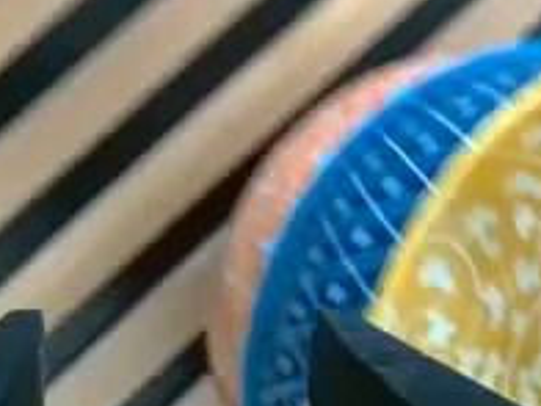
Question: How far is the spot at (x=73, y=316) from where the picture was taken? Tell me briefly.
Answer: 20.9 centimetres or so.

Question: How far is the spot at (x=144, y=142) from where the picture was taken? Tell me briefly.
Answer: 20.7 centimetres.

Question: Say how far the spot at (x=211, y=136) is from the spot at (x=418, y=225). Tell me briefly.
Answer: ~7.5 centimetres

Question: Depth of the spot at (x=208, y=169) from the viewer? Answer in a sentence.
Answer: That's 21.2 centimetres.

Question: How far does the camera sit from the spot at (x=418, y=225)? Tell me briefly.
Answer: Around 14.8 centimetres.

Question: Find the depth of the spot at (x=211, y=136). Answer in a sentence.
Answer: That's 21.1 centimetres.

